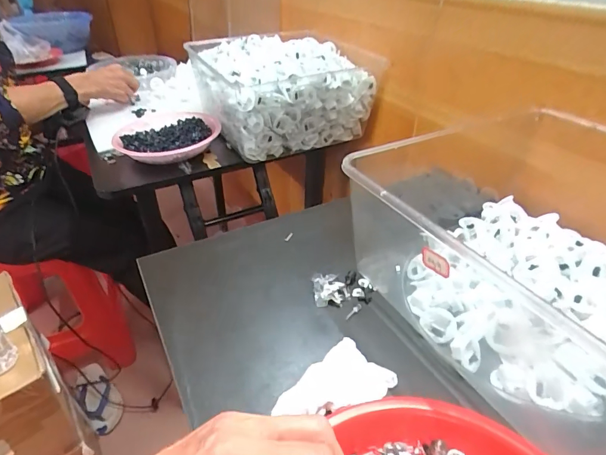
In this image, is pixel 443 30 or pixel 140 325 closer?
pixel 443 30

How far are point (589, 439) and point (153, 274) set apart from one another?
42.8 centimetres

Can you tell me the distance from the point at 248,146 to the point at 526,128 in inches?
16.02

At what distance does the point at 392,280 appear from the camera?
1.496 feet

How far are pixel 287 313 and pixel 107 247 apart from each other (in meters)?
0.596

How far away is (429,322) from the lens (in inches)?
15.90

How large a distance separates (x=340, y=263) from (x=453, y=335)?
14.2 centimetres

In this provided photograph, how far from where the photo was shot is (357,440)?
308 millimetres

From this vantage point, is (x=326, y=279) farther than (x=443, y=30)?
No

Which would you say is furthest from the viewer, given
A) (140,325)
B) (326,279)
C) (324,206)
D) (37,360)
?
(140,325)

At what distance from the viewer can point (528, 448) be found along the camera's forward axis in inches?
11.80

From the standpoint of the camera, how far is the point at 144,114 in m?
0.817

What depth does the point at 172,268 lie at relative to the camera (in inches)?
18.57

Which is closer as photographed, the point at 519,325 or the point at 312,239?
the point at 519,325

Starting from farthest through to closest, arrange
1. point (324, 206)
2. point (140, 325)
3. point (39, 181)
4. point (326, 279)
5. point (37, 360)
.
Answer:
point (140, 325), point (39, 181), point (37, 360), point (324, 206), point (326, 279)

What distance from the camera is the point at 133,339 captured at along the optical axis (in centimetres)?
119.0

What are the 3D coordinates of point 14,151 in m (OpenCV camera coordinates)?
(-0.653, -0.172, 0.850)

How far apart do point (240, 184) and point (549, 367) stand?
1094 millimetres

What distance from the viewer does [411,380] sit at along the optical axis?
0.402 m

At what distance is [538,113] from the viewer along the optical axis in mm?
518

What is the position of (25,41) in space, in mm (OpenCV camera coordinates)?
(-812, -543, 1103)

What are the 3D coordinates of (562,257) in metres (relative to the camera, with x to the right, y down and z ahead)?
(0.278, 0.032, 0.452)

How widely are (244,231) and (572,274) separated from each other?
14.98 inches
